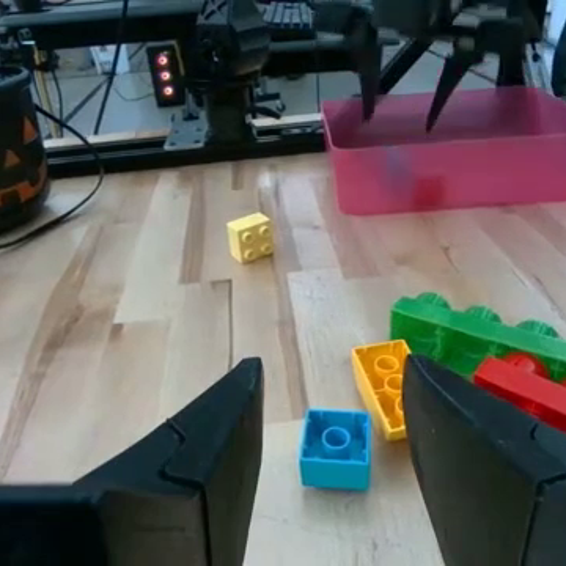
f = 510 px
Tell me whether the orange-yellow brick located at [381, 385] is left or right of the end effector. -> right
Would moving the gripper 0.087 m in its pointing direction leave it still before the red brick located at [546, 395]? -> yes
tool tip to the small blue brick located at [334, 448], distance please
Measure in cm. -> 13.5 cm
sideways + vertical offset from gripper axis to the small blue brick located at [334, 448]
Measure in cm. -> right 0.9 cm, down 9.3 cm
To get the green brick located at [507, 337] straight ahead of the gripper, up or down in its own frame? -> down
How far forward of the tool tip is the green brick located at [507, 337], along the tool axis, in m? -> 0.155 m
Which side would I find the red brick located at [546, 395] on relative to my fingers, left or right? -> right
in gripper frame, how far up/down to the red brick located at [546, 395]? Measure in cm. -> down 7.4 cm
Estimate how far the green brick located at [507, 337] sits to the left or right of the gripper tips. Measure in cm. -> right 10.7 cm
